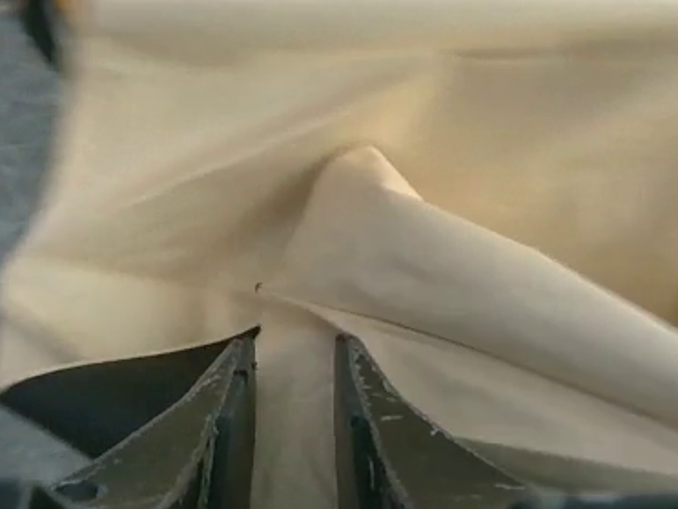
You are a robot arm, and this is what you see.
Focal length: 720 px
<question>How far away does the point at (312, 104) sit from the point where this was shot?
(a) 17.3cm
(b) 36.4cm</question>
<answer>(a)</answer>
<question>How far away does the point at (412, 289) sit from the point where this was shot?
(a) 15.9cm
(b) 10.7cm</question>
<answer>(a)</answer>
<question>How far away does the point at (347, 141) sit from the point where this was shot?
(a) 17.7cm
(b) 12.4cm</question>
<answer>(a)</answer>
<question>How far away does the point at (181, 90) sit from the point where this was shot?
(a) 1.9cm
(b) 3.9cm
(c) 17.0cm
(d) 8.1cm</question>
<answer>(c)</answer>
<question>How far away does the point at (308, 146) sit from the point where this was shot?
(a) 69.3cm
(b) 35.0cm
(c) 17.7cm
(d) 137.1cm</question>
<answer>(c)</answer>
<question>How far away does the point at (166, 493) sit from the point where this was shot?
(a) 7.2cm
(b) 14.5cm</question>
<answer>(a)</answer>
